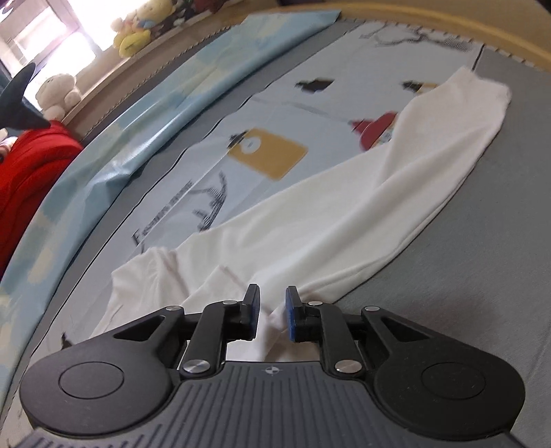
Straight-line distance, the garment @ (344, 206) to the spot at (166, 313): 202 millimeters.
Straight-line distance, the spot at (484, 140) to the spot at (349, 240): 215 millimeters.
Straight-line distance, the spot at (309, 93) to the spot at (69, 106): 1036 millimeters.
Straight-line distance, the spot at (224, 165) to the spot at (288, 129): 101 millimeters.
